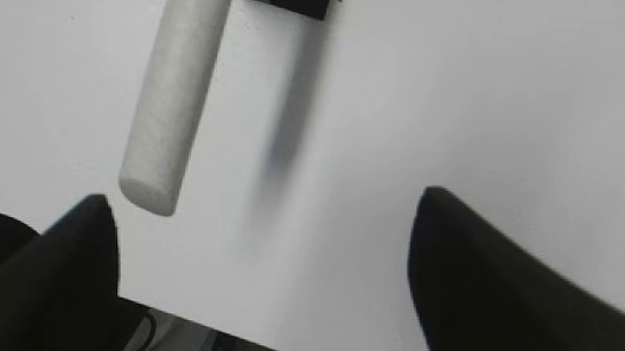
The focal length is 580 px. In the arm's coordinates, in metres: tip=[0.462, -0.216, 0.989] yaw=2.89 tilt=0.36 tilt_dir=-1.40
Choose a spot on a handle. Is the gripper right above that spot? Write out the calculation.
Handle: pixel (186, 32)
Going straight down, the gripper lands at: (314, 126)
Gap right in the picture ≈ -0.032 m
Gap up in the picture ≈ 0.045 m
Picture right, in the arm's axes = (cos(yaw), sin(yaw)) = (cos(2.89), sin(2.89)) = (-0.969, 0.249)
Picture up, in the arm's axes = (-sin(yaw), cos(yaw)) = (-0.249, -0.969)
Move = gap right × picture right + gap up × picture up = -0.032 × (-0.969, 0.249) + 0.045 × (-0.249, -0.969) = (0.020, -0.052) m
Goal = tip + move = (0.462, -0.216) + (0.020, -0.052) = (0.482, -0.268) m
Distance to move = √(0.020² + (-0.052)²) = 0.056 m
Lined up (within 0.02 m)? 0.056 ≥ 0.02, so no
